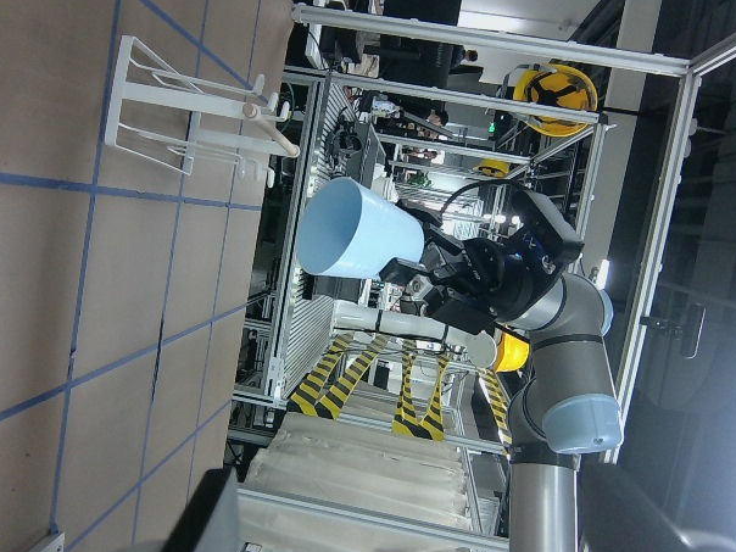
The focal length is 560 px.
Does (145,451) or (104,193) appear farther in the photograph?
(145,451)

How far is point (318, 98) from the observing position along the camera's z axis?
1.900m

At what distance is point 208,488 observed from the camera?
0.434ft

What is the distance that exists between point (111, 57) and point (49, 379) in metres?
0.376

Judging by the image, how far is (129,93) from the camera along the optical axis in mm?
663

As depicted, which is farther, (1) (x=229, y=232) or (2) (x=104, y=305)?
(1) (x=229, y=232)

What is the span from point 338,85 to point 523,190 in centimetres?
160.6

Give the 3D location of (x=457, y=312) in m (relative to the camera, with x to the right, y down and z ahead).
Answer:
(0.070, 0.029, 0.443)

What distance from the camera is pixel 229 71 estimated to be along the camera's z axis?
1.010 m

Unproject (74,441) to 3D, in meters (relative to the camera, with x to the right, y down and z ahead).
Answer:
(-0.376, 0.213, 0.723)

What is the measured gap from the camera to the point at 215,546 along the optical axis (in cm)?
12.3

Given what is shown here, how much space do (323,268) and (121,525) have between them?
2.446 ft

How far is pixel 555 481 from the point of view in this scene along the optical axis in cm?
61.5

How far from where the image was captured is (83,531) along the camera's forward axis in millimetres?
786

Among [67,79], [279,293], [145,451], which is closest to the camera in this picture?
[67,79]

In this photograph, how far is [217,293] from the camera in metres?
1.160

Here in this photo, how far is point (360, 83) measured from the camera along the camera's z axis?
75.46 inches

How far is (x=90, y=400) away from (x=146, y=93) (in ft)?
1.317

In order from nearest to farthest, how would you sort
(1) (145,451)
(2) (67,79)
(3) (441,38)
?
(2) (67,79) < (1) (145,451) < (3) (441,38)

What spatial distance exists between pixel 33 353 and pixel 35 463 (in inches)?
5.45

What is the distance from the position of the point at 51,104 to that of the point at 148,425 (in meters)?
0.571

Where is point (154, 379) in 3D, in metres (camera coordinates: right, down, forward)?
(-0.353, 0.171, 0.930)

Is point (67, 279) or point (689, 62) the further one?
point (689, 62)
